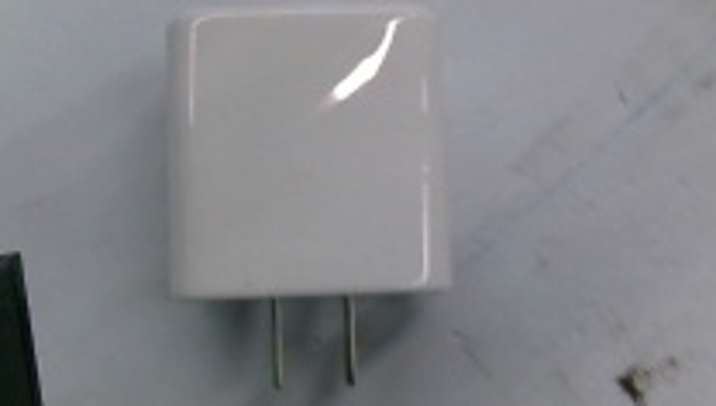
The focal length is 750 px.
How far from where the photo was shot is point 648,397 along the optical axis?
0.15m

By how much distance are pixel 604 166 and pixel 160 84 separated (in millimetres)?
91

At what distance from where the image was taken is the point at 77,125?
14.7 cm

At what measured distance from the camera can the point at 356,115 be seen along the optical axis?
0.391ft

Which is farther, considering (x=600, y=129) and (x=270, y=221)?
(x=600, y=129)

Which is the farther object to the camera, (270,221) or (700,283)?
(700,283)

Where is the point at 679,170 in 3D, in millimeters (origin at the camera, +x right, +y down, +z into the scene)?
(66, -6, 158)

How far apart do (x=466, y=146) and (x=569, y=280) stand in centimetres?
3.4

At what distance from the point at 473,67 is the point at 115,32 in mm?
73

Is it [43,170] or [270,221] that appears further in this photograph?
[43,170]

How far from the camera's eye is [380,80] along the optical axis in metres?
0.12

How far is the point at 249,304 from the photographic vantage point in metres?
0.14

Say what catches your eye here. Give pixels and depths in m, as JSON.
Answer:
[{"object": "small white plug-in charger", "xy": [311, 153], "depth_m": 0.118}]

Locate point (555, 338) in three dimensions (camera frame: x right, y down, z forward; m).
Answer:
(0.039, 0.027, 0.149)

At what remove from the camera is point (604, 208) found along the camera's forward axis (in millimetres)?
155

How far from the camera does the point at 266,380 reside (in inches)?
5.60

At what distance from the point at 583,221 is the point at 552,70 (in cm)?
3.2

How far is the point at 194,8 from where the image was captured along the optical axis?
153 mm
